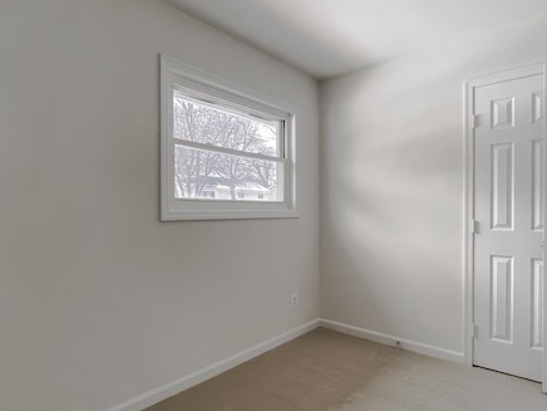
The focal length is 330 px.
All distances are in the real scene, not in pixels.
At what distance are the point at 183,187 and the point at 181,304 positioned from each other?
0.79m

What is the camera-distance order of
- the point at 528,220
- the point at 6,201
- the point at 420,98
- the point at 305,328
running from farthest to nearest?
the point at 305,328
the point at 420,98
the point at 528,220
the point at 6,201

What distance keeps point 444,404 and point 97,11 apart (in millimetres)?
3035

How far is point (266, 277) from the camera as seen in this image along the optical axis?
2881 millimetres

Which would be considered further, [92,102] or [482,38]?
[482,38]

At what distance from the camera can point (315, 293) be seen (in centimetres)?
337

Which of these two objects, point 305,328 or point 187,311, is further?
point 305,328

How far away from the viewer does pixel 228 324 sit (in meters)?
2.59

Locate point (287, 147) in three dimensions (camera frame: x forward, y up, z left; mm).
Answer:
(3162, 543, -156)

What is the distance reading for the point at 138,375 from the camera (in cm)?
213

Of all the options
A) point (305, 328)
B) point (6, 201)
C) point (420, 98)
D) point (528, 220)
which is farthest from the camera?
point (305, 328)

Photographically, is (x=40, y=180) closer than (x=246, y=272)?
Yes

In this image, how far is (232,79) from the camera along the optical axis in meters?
2.61

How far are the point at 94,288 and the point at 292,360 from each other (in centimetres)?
154

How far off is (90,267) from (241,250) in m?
1.04

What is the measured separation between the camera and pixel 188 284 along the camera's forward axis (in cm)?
236

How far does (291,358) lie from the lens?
2694 millimetres

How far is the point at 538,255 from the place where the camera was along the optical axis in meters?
2.08

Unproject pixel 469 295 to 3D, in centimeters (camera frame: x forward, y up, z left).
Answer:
(238, -70, -151)

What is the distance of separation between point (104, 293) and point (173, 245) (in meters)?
0.46

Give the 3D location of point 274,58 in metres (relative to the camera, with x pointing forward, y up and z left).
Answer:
(2.94, 1.28, -0.03)

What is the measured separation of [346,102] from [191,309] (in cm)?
228

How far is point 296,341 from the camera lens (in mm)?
3047
